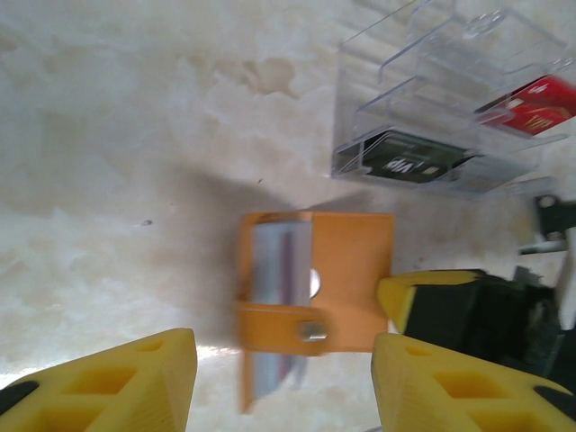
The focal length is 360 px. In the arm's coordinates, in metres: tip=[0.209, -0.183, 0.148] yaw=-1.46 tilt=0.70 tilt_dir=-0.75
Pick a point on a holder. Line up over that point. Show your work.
Holder: at (346, 261)
Spot straight below the gripper: (161, 272)
Offset right in the picture ≈ 0.125 m
Offset up in the picture ≈ 0.000 m
Picture right, in the arm's axes = (cos(yaw), sin(yaw)) = (cos(-1.46), sin(-1.46)) = (0.111, -0.994)
Picture up, in the arm's axes = (-sin(yaw), cos(yaw)) = (0.994, 0.111)
Move = offset right · picture right + offset up · picture up = 0.125 · (0.111, -0.994) + 0.000 · (0.994, 0.111) = (0.014, -0.124) m
Target = tip + move = (0.209, -0.183) + (0.014, -0.124) = (0.223, -0.307) m
Distance to move = √(0.014² + (-0.124)²) = 0.125 m
Already lined up (within 0.02 m)? 0.125 ≥ 0.02, so no
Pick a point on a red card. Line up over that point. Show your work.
Red card: at (531, 103)
Spot straight below the gripper: (161, 272)
Offset right in the picture ≈ 0.253 m
Offset up in the picture ≈ 0.119 m
Picture right, in the arm's axes = (cos(yaw), sin(yaw)) = (cos(-1.46), sin(-1.46)) = (0.111, -0.994)
Picture up, in the arm's axes = (-sin(yaw), cos(yaw)) = (0.994, 0.111)
Move = offset right · picture right + offset up · picture up = 0.253 · (0.111, -0.994) + 0.119 · (0.994, 0.111) = (0.146, -0.238) m
Target = tip + move = (0.209, -0.183) + (0.146, -0.238) = (0.355, -0.421) m
Distance to move = √(0.146² + (-0.238)²) = 0.279 m
Already lined up (within 0.02 m)? 0.279 ≥ 0.02, so no
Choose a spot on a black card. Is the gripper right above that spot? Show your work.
Black card: at (405, 162)
Spot straight below the gripper: (161, 272)
Offset right in the picture ≈ 0.170 m
Offset up in the picture ≈ 0.074 m
Picture right, in the arm's axes = (cos(yaw), sin(yaw)) = (cos(-1.46), sin(-1.46)) = (0.111, -0.994)
Picture up, in the arm's axes = (-sin(yaw), cos(yaw)) = (0.994, 0.111)
Move = offset right · picture right + offset up · picture up = 0.170 · (0.111, -0.994) + 0.074 · (0.994, 0.111) = (0.092, -0.161) m
Target = tip + move = (0.209, -0.183) + (0.092, -0.161) = (0.301, -0.344) m
Distance to move = √(0.092² + (-0.161)²) = 0.185 m
Lined up (within 0.02 m)? 0.185 ≥ 0.02, so no
